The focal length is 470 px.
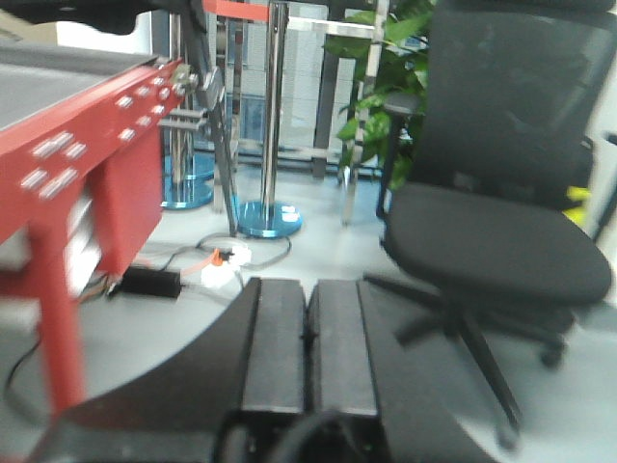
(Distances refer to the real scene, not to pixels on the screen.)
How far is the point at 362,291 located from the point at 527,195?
4.652 ft

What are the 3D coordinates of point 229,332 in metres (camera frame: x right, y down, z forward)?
(-0.014, 0.024, 0.094)

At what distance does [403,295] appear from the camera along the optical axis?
1.55 metres

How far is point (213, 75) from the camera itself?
1188 millimetres

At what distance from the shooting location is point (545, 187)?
1360mm

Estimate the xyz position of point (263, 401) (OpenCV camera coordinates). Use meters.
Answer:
(-0.006, 0.031, 0.077)

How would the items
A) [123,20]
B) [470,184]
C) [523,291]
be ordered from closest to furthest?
[123,20], [523,291], [470,184]

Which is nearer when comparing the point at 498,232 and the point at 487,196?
the point at 498,232

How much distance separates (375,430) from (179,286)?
1.53 metres

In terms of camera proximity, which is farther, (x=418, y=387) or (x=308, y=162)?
(x=308, y=162)

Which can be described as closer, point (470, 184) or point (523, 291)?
point (523, 291)

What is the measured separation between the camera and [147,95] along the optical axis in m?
0.85

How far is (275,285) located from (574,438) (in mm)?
1367

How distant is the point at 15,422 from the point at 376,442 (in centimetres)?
126.6

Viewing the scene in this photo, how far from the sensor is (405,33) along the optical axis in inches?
63.83

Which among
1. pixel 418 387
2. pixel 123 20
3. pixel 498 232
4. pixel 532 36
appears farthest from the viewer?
pixel 532 36

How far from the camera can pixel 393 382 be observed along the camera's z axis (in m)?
0.08

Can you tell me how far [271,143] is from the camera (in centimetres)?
184.3

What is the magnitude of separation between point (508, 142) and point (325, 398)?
141.2cm

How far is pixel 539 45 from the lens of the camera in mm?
1268

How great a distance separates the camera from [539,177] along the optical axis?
1.35m

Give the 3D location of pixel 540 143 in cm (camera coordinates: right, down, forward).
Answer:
(66.8, -18.1, 132.9)

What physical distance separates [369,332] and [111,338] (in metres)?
1.41
